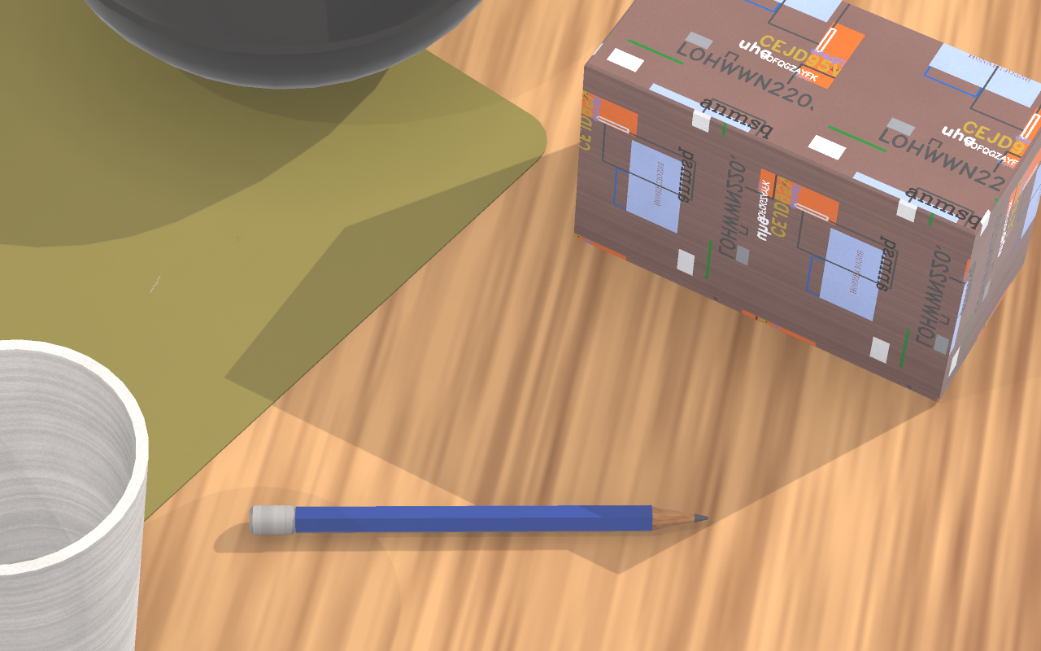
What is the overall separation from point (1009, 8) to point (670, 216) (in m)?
0.162

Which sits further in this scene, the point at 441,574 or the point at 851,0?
the point at 851,0

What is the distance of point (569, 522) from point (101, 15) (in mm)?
211

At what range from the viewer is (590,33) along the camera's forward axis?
3.128 feet

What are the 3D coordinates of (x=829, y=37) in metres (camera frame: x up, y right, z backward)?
(0.081, 0.086, -0.851)

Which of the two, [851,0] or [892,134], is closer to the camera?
[892,134]

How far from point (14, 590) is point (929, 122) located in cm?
28.3

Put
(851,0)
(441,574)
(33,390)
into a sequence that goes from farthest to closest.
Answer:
(851,0) > (441,574) > (33,390)

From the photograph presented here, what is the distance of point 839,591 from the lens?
2.714 ft

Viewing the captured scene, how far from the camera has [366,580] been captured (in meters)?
0.825

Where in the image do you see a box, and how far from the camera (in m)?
(813, 173), 0.825 m

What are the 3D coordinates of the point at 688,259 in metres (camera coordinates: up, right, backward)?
(0.019, 0.049, -0.880)

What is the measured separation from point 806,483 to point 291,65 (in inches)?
7.55

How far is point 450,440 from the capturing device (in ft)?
2.805

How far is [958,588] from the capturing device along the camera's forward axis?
829 mm

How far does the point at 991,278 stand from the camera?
33.85 inches

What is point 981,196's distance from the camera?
2.678ft

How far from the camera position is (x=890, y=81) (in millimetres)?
841
